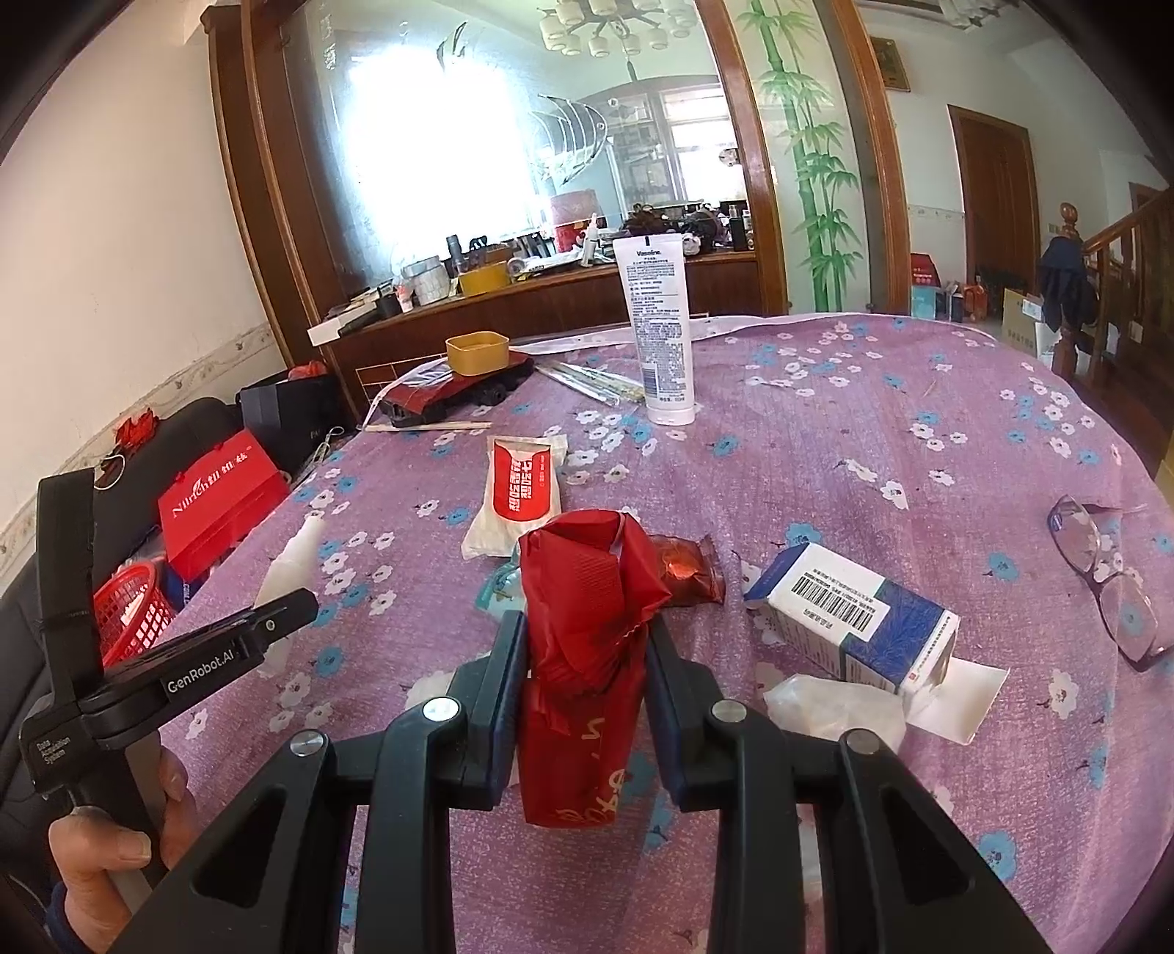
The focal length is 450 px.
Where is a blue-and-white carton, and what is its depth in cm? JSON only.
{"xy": [852, 624], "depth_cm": 14.1}
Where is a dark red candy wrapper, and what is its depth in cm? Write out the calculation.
Position in the image: (687, 569)
Edge pixels: (681, 537), (697, 604)
Span in the image = √((697 − 681)² + (604 − 537)²) = 69 px
Actual span ≈ 3.4 cm
Distance = focal length × actual span ÷ span in the image = 450 × 3.4 ÷ 69 = 22.2 cm
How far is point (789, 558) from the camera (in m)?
0.180
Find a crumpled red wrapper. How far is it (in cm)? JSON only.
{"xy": [587, 624], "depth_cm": 10.4}
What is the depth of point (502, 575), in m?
0.226
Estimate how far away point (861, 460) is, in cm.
27.1
